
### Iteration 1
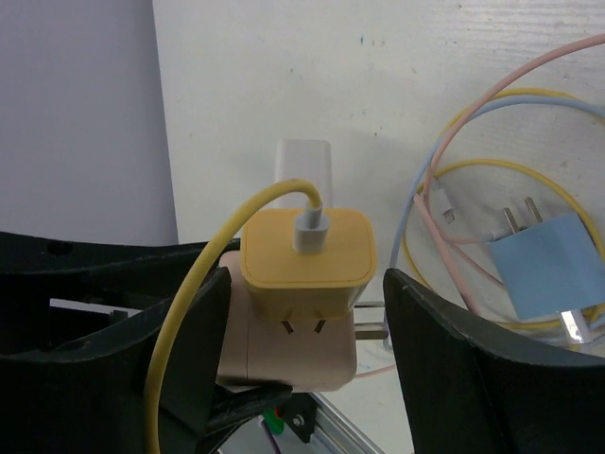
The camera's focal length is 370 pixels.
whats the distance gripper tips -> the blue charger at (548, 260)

about 0.113 m


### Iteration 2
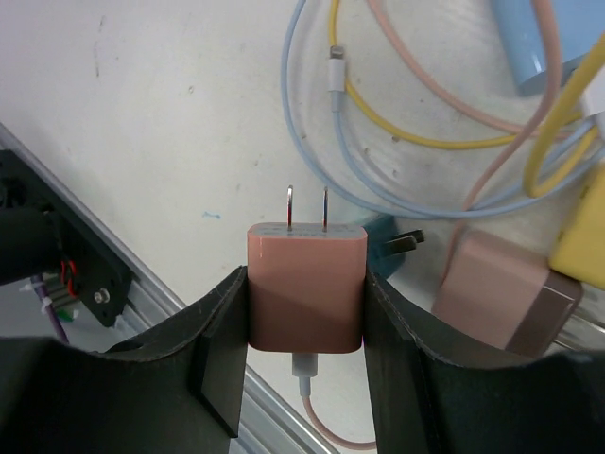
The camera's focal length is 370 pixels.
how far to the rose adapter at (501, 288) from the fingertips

about 0.075 m

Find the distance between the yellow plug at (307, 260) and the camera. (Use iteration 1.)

about 0.113 m

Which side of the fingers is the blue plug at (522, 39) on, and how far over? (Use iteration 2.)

right 0.066 m

